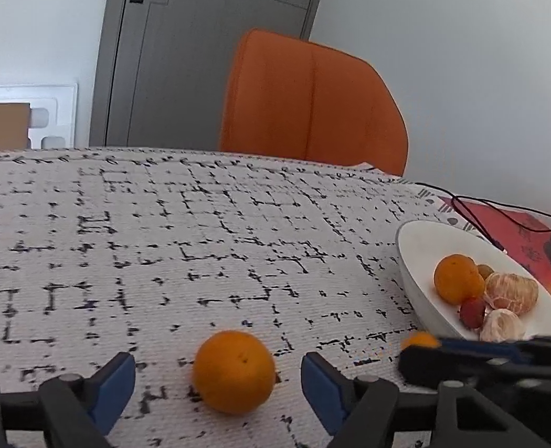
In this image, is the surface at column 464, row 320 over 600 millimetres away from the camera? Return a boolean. False
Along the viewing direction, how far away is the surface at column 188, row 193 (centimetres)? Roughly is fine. 34
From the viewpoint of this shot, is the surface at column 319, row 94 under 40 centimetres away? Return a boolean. False
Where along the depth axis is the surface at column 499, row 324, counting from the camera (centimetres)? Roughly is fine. 27
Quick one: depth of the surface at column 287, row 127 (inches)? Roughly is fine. 30
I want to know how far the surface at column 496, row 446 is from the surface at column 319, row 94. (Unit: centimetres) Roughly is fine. 81
